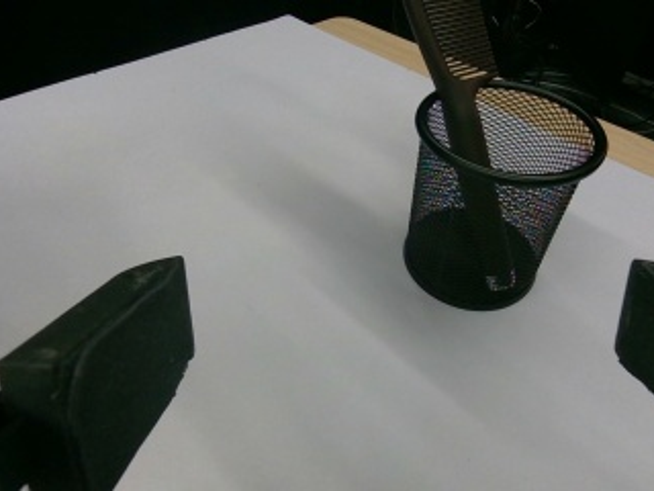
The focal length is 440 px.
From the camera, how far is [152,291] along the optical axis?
0.07m

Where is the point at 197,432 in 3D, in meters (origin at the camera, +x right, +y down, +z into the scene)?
(-0.059, 0.086, 0.209)

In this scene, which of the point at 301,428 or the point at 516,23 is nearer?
the point at 301,428

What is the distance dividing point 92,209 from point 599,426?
0.33 metres

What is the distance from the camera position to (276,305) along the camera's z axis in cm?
25.7

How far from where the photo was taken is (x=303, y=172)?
342 millimetres

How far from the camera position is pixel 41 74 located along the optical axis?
0.75 metres

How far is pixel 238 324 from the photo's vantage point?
0.25 m

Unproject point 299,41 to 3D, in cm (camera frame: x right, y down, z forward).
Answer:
(-3.0, -23.2, 50.8)

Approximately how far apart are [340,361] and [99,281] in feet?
0.50

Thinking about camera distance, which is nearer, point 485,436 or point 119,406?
point 119,406

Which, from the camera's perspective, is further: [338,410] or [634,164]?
[634,164]

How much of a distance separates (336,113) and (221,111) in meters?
0.10

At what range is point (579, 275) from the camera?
0.872 feet

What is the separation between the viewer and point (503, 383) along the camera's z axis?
0.718ft

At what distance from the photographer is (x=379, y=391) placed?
21.9 cm

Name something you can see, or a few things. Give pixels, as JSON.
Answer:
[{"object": "black mesh cup", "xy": [503, 195]}]

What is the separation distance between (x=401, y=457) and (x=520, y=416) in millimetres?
62
